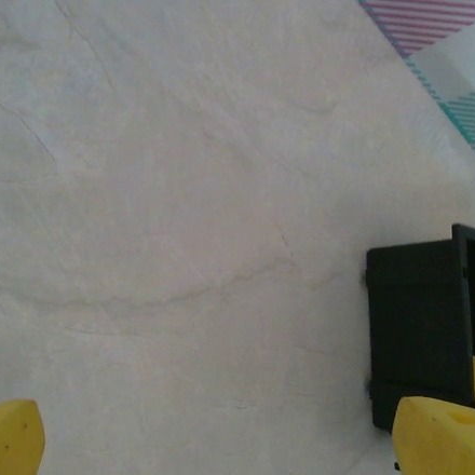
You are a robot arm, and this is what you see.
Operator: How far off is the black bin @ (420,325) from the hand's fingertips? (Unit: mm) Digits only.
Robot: 268
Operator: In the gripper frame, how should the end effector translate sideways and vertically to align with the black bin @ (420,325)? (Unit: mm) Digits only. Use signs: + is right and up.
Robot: [153, -108]
